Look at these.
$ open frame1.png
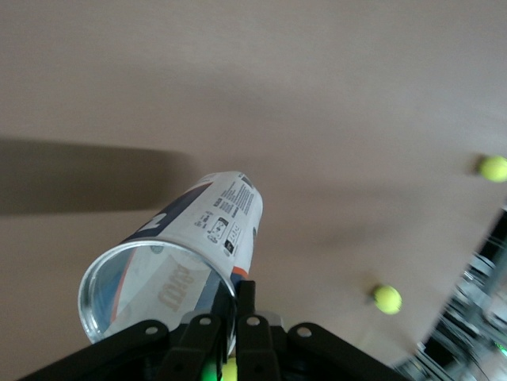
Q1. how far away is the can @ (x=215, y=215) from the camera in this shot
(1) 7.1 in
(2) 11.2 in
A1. 1

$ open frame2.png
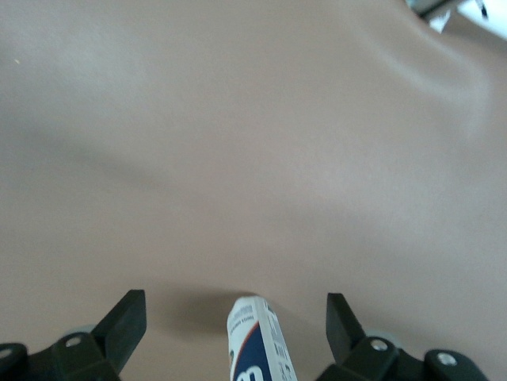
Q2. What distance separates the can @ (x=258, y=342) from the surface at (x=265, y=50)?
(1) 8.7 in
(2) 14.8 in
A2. 2

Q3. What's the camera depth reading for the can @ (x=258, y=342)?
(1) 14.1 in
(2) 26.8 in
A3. 1

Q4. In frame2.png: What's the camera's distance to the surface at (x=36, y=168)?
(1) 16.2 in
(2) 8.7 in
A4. 1

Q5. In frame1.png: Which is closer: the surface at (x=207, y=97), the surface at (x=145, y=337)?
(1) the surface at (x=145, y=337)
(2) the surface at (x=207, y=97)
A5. 1

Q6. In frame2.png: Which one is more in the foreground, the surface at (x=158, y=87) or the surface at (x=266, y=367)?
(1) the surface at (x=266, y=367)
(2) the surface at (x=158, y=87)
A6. 1

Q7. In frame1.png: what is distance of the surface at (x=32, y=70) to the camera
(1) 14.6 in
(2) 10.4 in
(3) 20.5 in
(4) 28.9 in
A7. 2

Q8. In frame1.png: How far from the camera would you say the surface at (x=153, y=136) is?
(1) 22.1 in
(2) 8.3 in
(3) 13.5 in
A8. 3

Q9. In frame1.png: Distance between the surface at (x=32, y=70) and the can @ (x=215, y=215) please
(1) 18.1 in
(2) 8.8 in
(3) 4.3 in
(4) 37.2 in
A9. 2

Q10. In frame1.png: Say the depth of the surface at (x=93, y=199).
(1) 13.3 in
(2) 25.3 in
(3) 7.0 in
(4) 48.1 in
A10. 1

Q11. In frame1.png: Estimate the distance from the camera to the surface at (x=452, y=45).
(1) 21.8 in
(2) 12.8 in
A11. 1

